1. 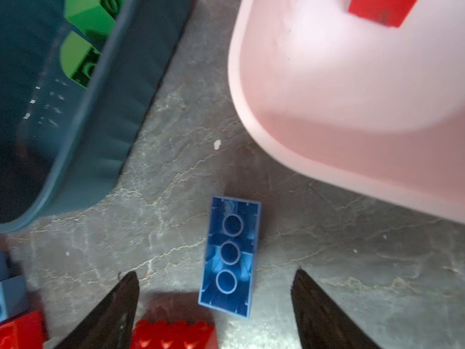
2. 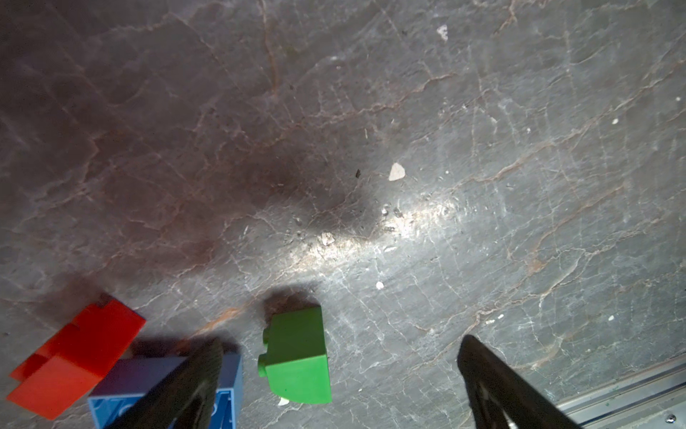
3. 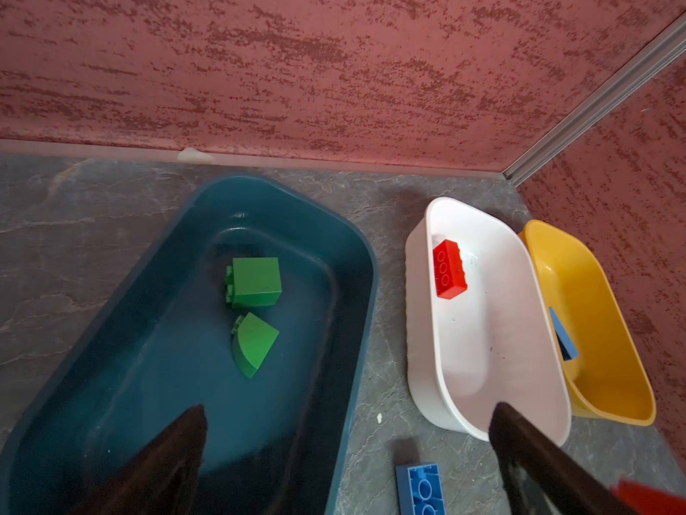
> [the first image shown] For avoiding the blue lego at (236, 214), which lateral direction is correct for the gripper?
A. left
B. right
A.
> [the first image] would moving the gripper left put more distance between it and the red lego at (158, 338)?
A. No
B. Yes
A.
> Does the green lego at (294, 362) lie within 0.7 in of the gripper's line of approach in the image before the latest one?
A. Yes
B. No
B.
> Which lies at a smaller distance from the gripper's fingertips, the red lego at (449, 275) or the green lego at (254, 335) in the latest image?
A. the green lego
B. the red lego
A.
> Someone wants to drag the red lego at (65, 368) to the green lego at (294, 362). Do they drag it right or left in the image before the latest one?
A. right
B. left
A.
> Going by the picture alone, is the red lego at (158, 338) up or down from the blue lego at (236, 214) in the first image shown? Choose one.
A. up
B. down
B.
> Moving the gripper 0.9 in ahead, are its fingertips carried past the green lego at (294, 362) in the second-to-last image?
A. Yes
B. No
A.
